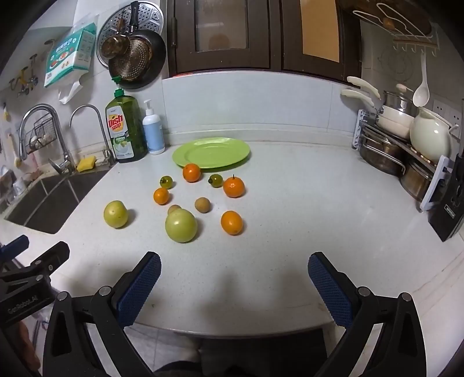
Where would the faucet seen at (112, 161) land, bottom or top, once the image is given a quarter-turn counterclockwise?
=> Bottom.
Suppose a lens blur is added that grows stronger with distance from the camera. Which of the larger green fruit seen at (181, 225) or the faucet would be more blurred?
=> The faucet.
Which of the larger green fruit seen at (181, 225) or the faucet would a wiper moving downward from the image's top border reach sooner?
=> The faucet.
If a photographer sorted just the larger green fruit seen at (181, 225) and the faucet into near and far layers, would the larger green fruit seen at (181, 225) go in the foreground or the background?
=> The foreground.
